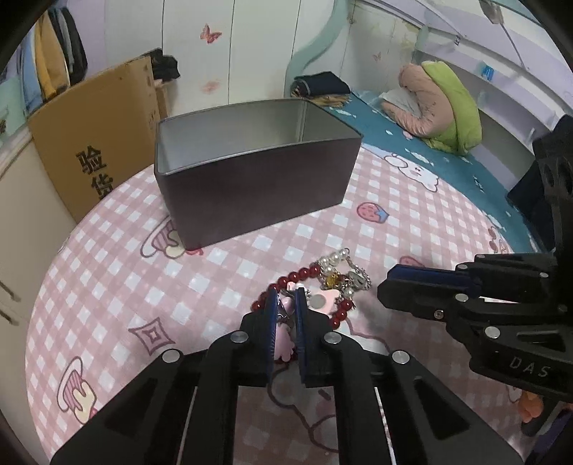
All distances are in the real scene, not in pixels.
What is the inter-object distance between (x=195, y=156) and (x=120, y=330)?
0.163 m

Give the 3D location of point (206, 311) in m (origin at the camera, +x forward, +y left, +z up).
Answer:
(0.126, 0.050, -0.044)

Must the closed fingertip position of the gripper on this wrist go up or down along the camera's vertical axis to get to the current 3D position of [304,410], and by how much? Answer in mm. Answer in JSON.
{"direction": "down", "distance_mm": 58}

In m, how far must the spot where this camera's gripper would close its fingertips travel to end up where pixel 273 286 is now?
0.011

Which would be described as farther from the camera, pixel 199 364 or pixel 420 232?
pixel 420 232

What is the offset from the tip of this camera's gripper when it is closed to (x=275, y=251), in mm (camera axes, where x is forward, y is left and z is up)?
(27, 8, 26)

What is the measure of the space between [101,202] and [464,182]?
1354 millimetres

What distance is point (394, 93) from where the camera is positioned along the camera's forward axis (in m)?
1.119

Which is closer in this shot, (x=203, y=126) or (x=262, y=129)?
(x=203, y=126)

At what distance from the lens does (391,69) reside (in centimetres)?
128.7

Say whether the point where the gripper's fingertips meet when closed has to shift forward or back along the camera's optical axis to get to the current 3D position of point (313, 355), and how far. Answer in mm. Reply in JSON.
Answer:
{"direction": "back", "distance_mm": 57}

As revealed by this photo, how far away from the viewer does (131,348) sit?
10.1 centimetres

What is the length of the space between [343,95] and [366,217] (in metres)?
1.356

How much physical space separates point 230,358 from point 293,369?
5.8 centimetres

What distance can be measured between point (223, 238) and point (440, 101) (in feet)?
4.722

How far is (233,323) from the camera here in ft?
0.404

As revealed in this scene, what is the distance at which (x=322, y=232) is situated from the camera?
0.565ft

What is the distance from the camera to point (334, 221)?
0.595 ft

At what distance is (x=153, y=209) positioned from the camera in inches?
6.82

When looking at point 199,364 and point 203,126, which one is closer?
point 199,364

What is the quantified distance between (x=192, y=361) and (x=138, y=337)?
74mm

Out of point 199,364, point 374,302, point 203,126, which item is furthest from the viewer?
point 203,126

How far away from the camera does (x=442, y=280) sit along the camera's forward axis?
3.86 inches

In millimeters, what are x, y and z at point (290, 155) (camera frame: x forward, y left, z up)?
(128, -2, 52)

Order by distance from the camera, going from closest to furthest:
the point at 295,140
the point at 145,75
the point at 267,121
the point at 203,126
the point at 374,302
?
the point at 374,302 → the point at 203,126 → the point at 267,121 → the point at 295,140 → the point at 145,75

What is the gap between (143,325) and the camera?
11.2 centimetres

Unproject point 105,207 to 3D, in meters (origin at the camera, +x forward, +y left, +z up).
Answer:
(0.170, 0.187, 0.034)
